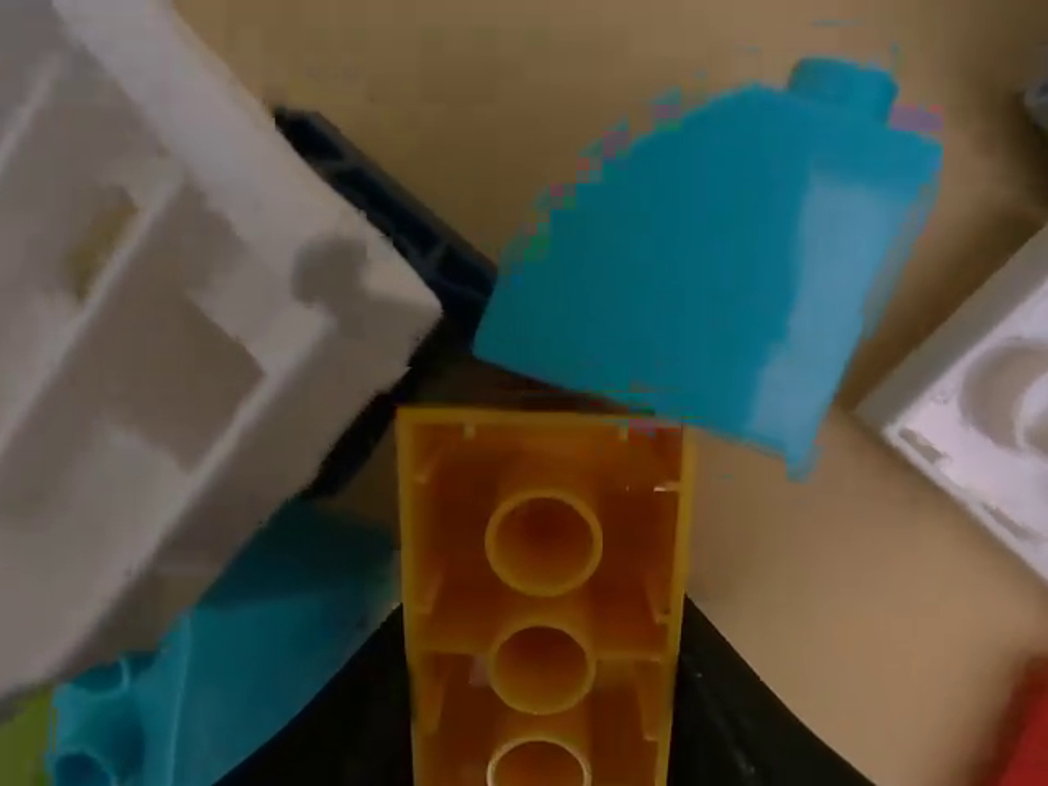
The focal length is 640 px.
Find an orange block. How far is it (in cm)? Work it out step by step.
Position in the image: (547, 523)
Endpoints: (403, 596), (682, 596)
Size in the image = 682 - 403 = 279 px
Real size ≈ 3.2 cm
Depth = focal length * real size / size in the image = 640 * 3.2 / 279 = 7.3 cm
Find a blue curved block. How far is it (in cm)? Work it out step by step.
Position in the image: (711, 279)
Endpoints: (653, 413), (767, 87)
Size in the image = sqrt((767 - 653)^2 + (413 - 87)^2) = 345 px
Real size ≈ 3.0 cm
Depth = focal length * real size / size in the image = 640 * 3.0 / 345 = 5.6 cm
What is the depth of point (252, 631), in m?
0.078
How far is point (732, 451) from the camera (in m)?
0.097
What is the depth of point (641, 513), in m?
0.078
